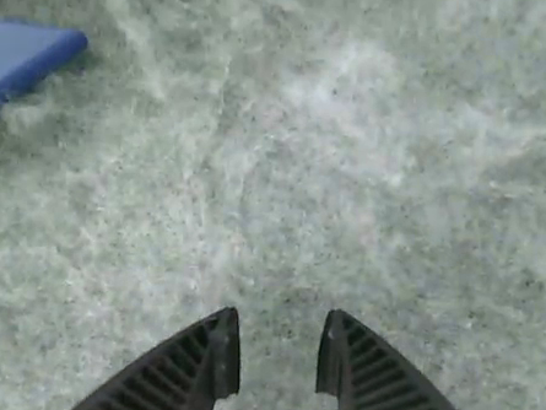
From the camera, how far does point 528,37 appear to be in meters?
0.141

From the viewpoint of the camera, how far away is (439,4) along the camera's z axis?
0.456 ft

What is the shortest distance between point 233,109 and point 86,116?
1.38 inches

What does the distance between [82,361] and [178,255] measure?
0.035 m

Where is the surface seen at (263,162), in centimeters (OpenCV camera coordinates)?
(-0.2, -1.1, 13.8)

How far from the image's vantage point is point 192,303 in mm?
138

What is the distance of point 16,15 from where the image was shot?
130 millimetres

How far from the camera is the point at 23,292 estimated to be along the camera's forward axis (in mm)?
134

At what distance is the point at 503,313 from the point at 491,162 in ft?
0.131

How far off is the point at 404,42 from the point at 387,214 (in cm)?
4.3

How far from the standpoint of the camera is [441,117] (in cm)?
14.1

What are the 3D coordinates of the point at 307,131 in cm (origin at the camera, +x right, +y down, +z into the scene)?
(0.9, -1.8, 13.8)

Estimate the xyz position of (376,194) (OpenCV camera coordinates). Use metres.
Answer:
(0.026, -0.003, 0.141)

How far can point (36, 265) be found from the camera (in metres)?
0.134

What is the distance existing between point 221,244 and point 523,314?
0.268ft

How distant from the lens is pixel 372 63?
13.9 centimetres

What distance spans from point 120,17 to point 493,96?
94mm

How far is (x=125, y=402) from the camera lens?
9.3 centimetres
